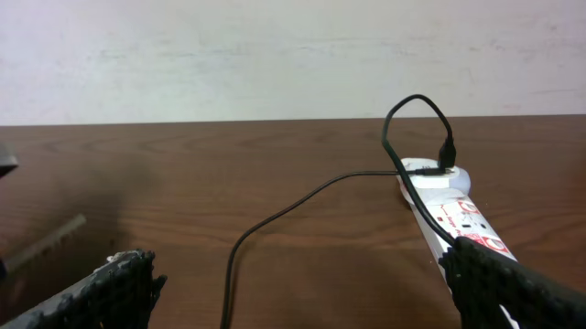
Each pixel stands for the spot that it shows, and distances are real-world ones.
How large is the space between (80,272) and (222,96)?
0.382 metres

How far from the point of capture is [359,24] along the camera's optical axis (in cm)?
49.9

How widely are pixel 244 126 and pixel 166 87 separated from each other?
172 mm

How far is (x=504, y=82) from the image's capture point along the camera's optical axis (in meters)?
0.547

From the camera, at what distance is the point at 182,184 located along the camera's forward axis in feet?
1.399

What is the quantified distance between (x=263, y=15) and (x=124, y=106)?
0.342 meters

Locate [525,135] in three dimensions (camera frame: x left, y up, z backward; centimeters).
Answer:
(-40.0, 4.7, -50.1)

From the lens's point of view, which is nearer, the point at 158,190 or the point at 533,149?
the point at 158,190

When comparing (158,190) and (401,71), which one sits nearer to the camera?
(158,190)

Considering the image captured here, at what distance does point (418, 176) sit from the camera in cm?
34.2

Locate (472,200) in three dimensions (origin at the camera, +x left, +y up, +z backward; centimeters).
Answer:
(-22.6, -4.6, -36.5)

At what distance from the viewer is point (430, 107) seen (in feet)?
1.917

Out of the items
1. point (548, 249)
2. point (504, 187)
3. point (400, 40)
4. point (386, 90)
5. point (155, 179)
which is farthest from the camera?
point (386, 90)

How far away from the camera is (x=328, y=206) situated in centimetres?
36.8

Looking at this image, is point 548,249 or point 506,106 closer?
point 548,249

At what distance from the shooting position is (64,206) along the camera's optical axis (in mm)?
394

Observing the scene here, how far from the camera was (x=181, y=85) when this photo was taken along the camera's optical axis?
0.577 meters

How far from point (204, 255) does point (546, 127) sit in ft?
1.978

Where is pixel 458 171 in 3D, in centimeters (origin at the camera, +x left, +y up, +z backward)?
(-19.2, -0.9, -33.8)

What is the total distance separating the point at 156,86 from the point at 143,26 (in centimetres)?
10.8

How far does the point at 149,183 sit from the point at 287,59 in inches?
12.29

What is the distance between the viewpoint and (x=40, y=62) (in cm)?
57.7

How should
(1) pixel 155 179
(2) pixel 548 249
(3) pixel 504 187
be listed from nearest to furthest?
1. (2) pixel 548 249
2. (3) pixel 504 187
3. (1) pixel 155 179
